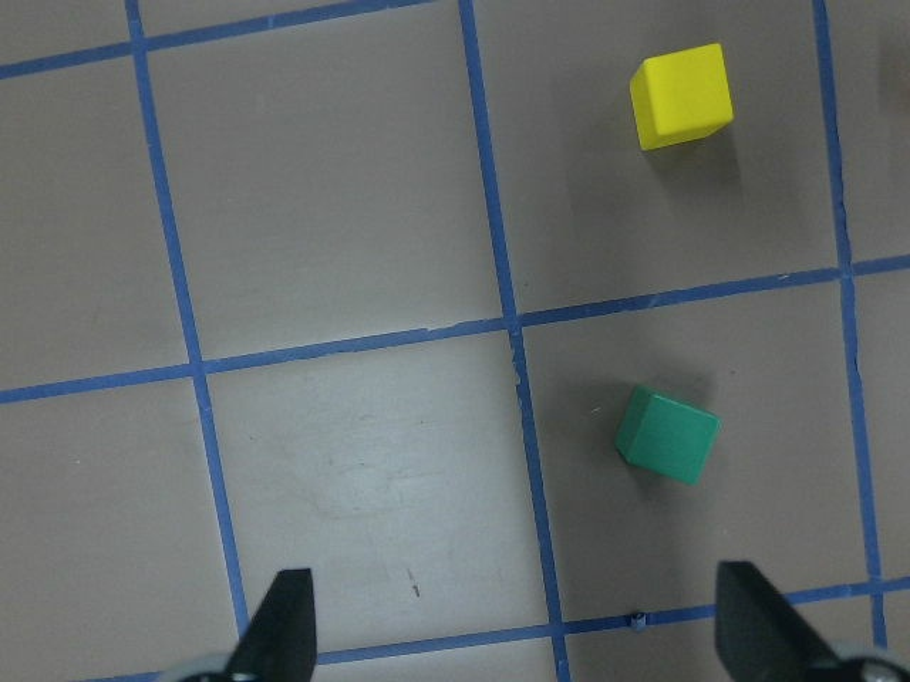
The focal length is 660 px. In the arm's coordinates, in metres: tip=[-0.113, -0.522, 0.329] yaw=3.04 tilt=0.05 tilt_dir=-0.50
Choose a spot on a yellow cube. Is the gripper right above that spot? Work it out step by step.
Yellow cube: at (680, 88)
Where the gripper would land: (496, 381)
Offset right in the image ≈ 0.119 m
Offset up in the image ≈ 0.196 m
Image right, in the arm's axes = (cos(yaw), sin(yaw)) = (cos(3.04), sin(3.04)) = (-0.995, 0.101)
Image up, in the arm's axes = (-sin(yaw), cos(yaw)) = (-0.101, -0.995)
Move = offset right · image right + offset up · image up = 0.119 · (-0.995, 0.101) + 0.196 · (-0.101, -0.995) = (-0.138, -0.183) m
Goal = tip + move = (-0.113, -0.522) + (-0.138, -0.183) = (-0.251, -0.705) m
Length of the move = √((-0.138)² + (-0.183)²) = 0.229 m
Lined up (within 0.02 m)? 0.229 ≥ 0.02, so no
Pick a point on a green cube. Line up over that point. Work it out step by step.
Green cube: at (664, 436)
Where the gripper would land: (496, 381)
Offset right in the image ≈ 0.114 m
Offset up in the image ≈ -0.033 m
Image right, in the arm's axes = (cos(yaw), sin(yaw)) = (cos(3.04), sin(3.04)) = (-0.995, 0.101)
Image up, in the arm's axes = (-sin(yaw), cos(yaw)) = (-0.101, -0.995)
Move = offset right · image right + offset up · image up = 0.114 · (-0.995, 0.101) + (-0.033) · (-0.101, -0.995) = (-0.110, 0.044) m
Goal = tip + move = (-0.113, -0.522) + (-0.110, 0.044) = (-0.223, -0.478) m
Length of the move = √((-0.110)² + 0.044²) = 0.118 m
Lined up already (within 0.02 m)? 0.118 ≥ 0.02, so no
